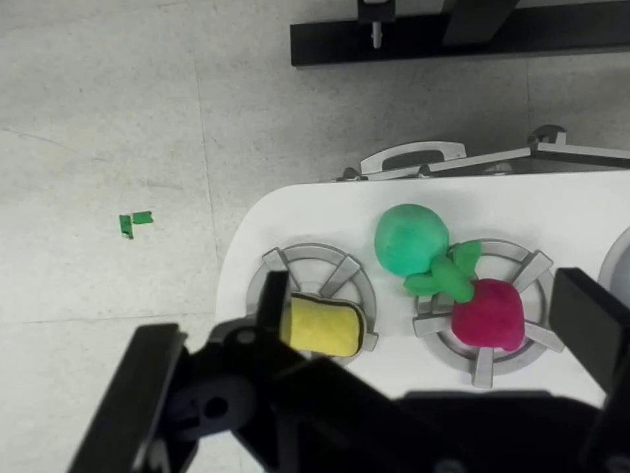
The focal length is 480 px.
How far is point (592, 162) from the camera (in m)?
0.549
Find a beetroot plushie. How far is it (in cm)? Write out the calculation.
Position in the image: (487, 319)
Endpoints: (452, 308), (524, 318)
Apparent size = √((524 - 452)² + (318 - 308)²) = 73 px
Real size ≈ 6.2 cm
Distance from the camera = focal length × real size / apparent size = 480 × 6.2 / 73 = 40.8 cm
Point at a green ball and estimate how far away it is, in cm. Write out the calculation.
Position in the image: (411, 232)
Endpoints: (375, 246), (447, 231)
Apparent size = √((447 - 375)² + (246 - 231)²) = 74 px
Real size ≈ 6.8 cm
Distance from the camera = focal length × real size / apparent size = 480 × 6.8 / 74 = 44.1 cm
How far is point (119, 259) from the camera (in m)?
1.050
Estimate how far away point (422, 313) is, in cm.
49.0
